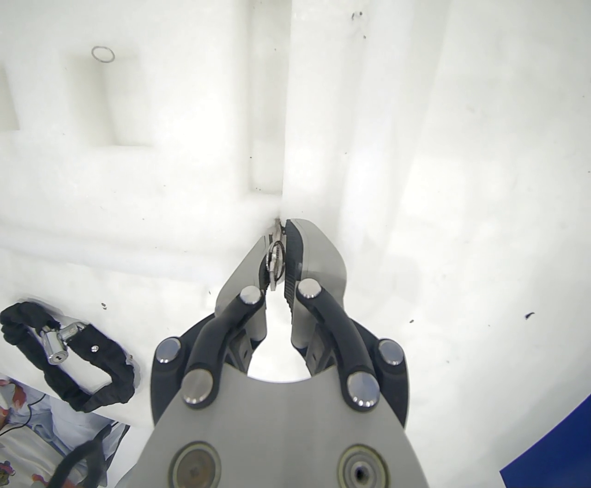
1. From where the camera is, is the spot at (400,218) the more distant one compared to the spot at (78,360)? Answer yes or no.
No.
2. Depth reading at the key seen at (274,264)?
4.3 in.
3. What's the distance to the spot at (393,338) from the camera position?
7.4 in.
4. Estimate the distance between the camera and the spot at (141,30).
3.9 in.
